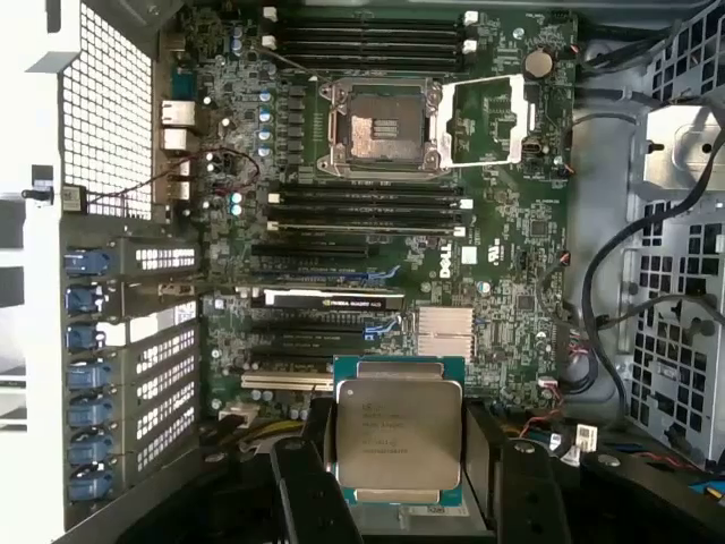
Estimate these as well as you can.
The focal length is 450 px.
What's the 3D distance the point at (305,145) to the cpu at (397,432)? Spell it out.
Twenty-five centimetres.
